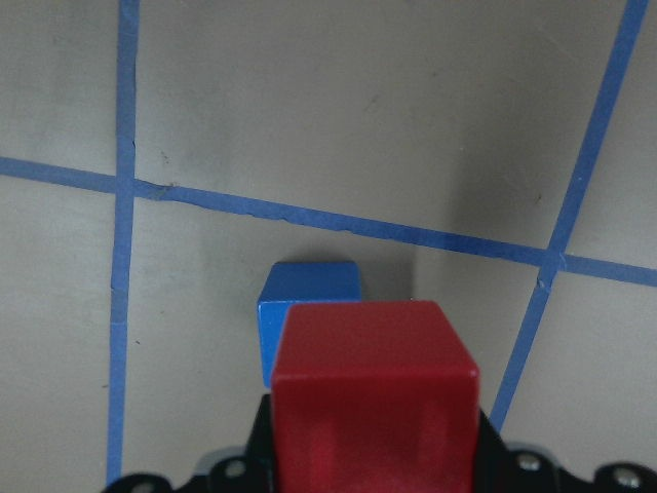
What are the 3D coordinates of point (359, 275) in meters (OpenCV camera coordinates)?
(0.017, 0.017, 0.271)

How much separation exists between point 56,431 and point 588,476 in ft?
1.151

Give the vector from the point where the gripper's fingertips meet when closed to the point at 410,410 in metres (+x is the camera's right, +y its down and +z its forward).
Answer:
(0.009, -0.015, -0.037)

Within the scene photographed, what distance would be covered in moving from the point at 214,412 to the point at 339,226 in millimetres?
146

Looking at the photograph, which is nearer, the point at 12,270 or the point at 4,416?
the point at 12,270

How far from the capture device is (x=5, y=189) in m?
0.260

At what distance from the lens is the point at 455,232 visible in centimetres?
26.2

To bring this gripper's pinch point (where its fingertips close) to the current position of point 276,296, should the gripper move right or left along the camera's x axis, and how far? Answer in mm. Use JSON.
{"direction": "left", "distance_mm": 38}

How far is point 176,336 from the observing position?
28.6cm

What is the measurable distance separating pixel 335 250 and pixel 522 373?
138mm

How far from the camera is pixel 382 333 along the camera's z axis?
150 millimetres

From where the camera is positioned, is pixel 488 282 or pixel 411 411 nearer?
pixel 411 411

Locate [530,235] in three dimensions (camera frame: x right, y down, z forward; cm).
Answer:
(10.9, -0.6, 26.1)

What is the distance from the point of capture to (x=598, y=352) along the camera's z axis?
0.284m

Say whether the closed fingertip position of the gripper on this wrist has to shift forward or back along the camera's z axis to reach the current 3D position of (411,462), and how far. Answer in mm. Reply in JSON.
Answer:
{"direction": "back", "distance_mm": 35}

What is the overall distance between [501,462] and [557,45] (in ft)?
0.662

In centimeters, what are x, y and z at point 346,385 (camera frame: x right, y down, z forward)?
(0.4, 3.5, 12.2)

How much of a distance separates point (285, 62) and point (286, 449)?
0.601ft

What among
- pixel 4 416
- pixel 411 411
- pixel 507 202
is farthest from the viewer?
pixel 4 416

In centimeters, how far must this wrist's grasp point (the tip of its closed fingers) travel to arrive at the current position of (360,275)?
11.9

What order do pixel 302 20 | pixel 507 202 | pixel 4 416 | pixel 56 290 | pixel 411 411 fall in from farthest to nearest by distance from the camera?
pixel 4 416 > pixel 56 290 > pixel 507 202 > pixel 302 20 > pixel 411 411

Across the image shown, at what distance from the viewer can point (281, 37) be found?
23.2 cm

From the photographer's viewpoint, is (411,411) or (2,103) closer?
(411,411)

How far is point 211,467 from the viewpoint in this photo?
0.111 meters

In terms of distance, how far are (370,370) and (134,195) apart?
0.188 metres

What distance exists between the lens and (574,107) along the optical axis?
0.240 m

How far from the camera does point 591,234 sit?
260mm
